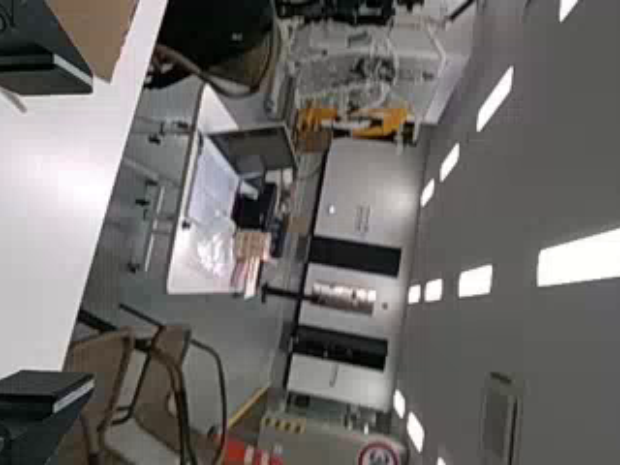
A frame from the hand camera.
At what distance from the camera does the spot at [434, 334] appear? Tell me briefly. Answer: 6.93 m, roughly.
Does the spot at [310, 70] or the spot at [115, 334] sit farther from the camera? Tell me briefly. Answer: The spot at [310, 70] is more distant.
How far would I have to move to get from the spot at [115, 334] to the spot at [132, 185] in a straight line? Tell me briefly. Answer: It comes to 1.10 m.
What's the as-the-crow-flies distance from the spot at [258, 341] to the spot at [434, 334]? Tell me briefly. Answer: It's about 2.85 m.
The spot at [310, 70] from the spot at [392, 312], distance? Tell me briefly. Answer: It's about 6.77 m.
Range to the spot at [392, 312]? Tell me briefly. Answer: 10.29 m.
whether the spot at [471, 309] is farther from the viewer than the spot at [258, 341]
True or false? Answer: false
